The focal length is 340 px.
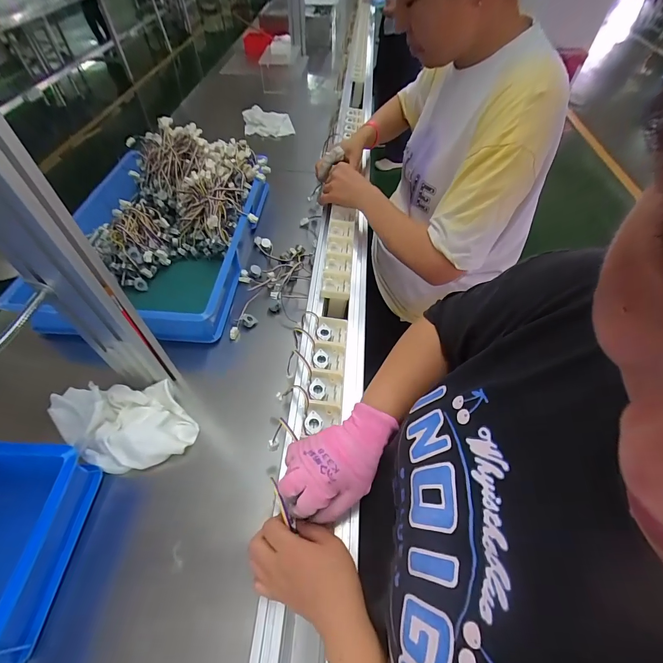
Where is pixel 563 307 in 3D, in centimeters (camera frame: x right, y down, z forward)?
(16.0, -1.7, 23.4)

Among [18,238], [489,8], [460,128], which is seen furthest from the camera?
[460,128]

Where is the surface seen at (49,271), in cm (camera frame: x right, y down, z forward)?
(-33.6, -7.1, 40.5)

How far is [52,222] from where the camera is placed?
0.360 meters

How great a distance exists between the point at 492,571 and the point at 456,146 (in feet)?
2.046

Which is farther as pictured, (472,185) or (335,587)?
(472,185)

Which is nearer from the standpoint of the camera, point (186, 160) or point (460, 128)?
point (460, 128)

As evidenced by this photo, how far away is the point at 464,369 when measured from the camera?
0.305 m

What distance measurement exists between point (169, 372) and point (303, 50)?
2.193 meters

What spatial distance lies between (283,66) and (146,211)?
3.406 ft

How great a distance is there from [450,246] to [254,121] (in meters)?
1.145

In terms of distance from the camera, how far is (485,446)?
0.809 feet

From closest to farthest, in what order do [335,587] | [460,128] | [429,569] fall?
[429,569] < [335,587] < [460,128]

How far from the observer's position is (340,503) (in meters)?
0.358

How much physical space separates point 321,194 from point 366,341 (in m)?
0.365

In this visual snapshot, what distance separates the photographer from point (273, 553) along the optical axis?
338mm

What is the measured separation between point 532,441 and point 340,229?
58.7 centimetres

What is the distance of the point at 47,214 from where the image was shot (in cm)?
35.3

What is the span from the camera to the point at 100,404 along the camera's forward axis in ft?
1.807

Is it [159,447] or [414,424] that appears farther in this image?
[159,447]

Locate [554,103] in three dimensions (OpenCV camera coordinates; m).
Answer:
(0.313, -0.321, 0.478)

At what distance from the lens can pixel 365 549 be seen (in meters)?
0.633

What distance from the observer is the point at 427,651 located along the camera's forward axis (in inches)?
8.47
